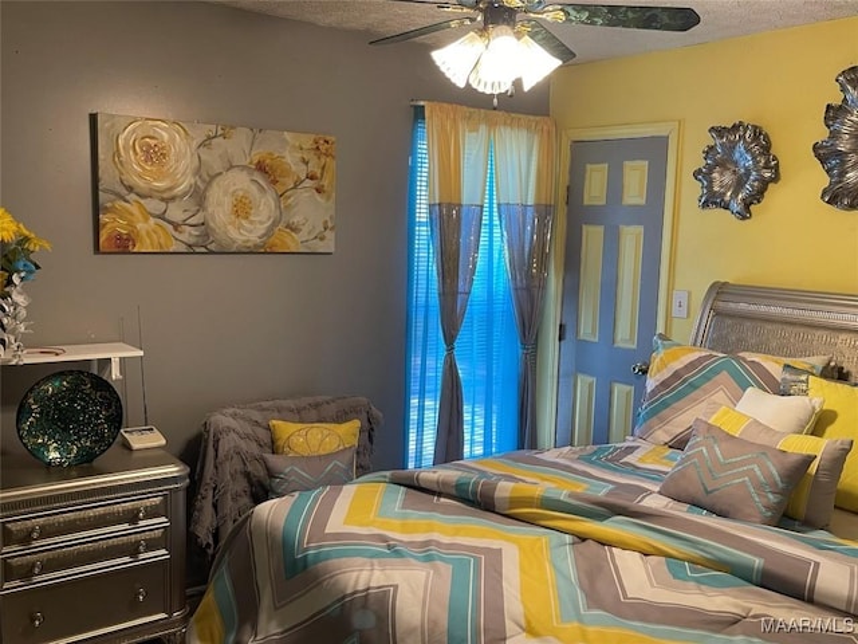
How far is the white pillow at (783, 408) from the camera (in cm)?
258.2
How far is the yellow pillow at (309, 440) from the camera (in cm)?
326.6
